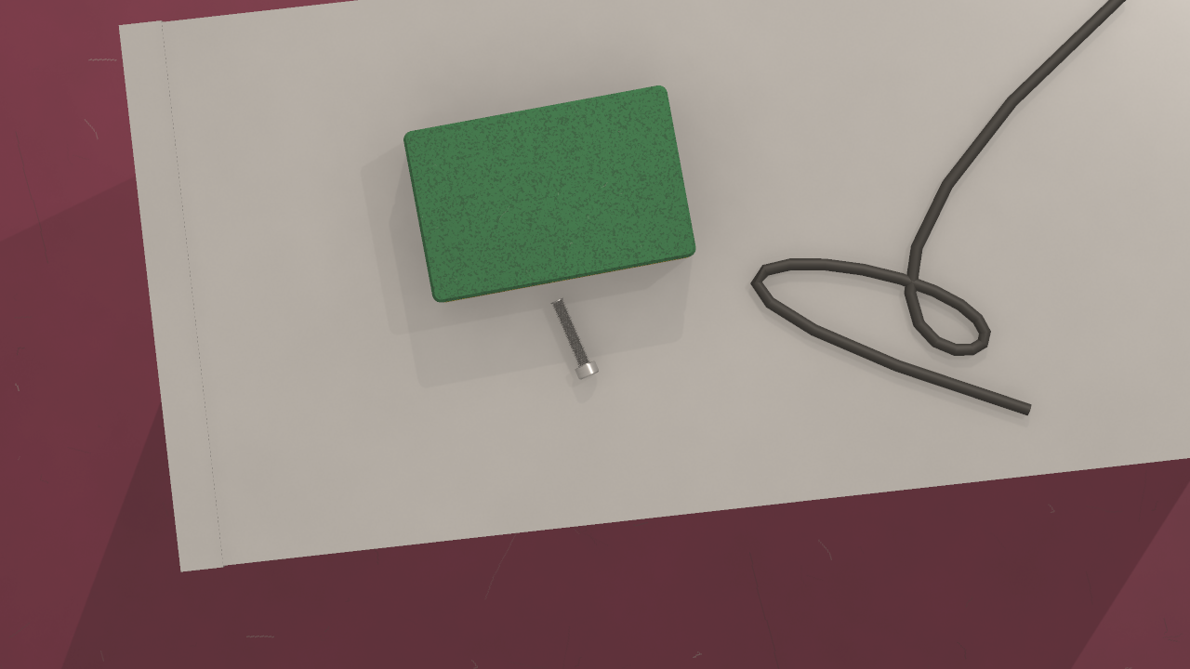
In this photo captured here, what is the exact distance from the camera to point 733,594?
134.5 cm

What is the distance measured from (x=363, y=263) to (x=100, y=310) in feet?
1.489

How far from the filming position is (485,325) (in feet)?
3.032

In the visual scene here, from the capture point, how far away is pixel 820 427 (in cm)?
92.4

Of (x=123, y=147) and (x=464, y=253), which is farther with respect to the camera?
(x=123, y=147)

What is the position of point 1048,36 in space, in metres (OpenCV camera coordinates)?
(0.160, -0.105, 0.923)

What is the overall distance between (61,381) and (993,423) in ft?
1.935

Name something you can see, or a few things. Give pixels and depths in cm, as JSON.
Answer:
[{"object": "bolt", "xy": [575, 342], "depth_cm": 91.9}]

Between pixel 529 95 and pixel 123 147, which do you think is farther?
pixel 123 147

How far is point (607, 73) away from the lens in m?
0.923

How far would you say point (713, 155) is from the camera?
3.029ft

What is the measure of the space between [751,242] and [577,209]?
0.219 ft

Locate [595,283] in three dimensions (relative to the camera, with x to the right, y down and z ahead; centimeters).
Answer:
(0.0, -1.8, 92.4)

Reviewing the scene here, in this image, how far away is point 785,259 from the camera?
921 mm

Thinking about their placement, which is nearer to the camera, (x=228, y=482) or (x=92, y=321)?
(x=228, y=482)

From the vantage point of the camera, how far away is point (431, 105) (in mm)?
923

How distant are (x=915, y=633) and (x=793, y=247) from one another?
470 mm

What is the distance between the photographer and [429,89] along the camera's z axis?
0.923 metres
